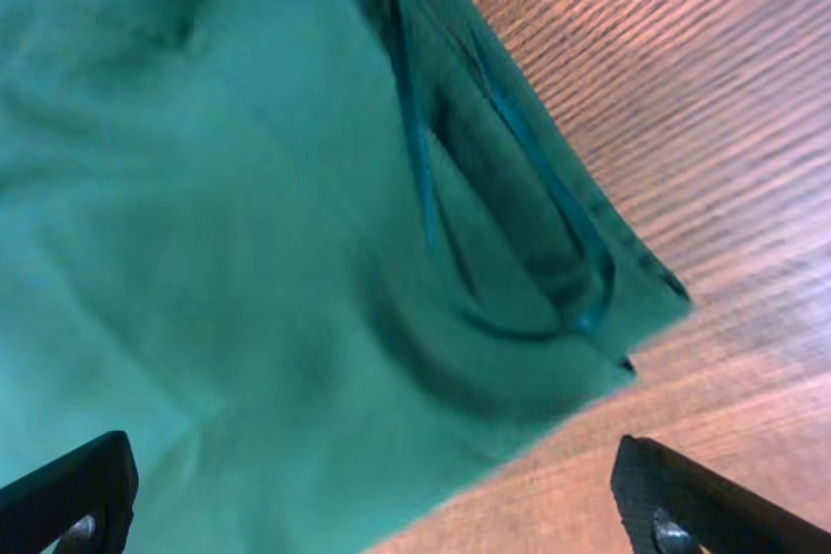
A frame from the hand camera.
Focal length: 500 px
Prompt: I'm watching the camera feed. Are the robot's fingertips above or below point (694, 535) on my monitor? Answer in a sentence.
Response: In the picture, the robot's fingertips are above point (694, 535).

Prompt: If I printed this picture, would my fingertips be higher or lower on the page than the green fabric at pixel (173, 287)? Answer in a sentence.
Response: The fingertips are lower in the picture.

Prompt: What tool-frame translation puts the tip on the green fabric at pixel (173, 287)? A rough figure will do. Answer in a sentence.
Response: The fingertips need to go 7cm to the left, 0cm up and 7cm forward.

